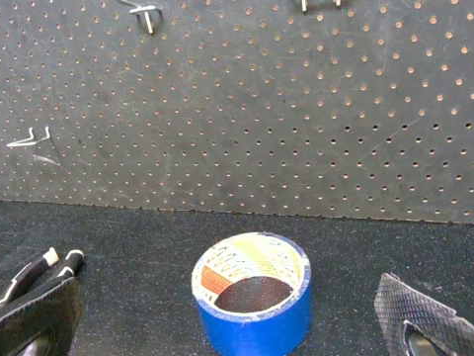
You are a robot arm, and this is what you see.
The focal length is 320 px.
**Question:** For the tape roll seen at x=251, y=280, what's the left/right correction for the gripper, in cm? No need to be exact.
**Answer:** 1 cm to the right

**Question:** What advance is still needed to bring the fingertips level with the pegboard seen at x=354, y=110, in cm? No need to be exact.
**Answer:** 23 cm

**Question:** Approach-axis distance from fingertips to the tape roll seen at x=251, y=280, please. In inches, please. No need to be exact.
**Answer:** 5 in

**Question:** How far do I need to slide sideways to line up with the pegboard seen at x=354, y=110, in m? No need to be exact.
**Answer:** 0.10 m to the right

